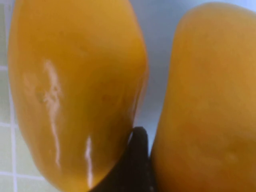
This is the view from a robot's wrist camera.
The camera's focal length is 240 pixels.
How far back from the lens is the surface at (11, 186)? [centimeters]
About 19.3 cm.

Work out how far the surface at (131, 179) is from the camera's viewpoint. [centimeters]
It's roughly 7.2 cm from the lens.

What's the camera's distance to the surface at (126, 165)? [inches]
Roughly 3.2 in from the viewpoint.

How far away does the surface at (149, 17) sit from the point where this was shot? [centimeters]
Estimated at 14.6 cm.

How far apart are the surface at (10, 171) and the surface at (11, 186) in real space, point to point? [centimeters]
My estimate is 1.4 cm.

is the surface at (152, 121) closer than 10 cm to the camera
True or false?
false

